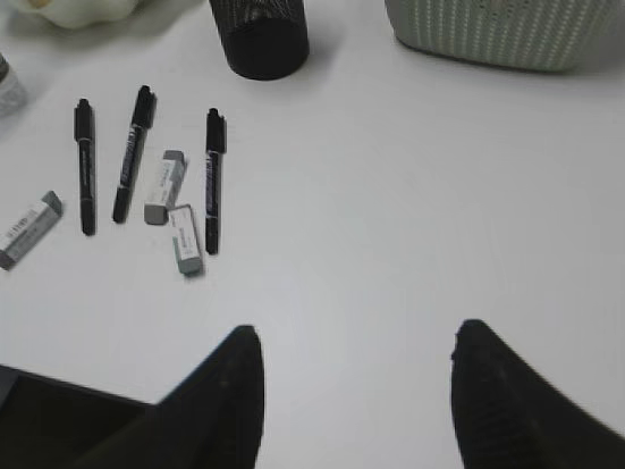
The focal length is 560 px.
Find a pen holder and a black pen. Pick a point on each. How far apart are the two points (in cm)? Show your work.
Pen holder: pixel (263, 33), depth ≈ 45.3 cm
Black pen: pixel (144, 101), depth ≈ 46.1 cm
Gap in the image plane ≈ 11.3 cm
Depth gap = 46.1 − 45.3 = 0.8 cm
Distance = √(gap in the image plane² + depth gap²) = √(11.3² + 0.8²) = 11.3 cm
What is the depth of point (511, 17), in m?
0.433
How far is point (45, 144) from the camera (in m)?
0.451
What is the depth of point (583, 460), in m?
0.071
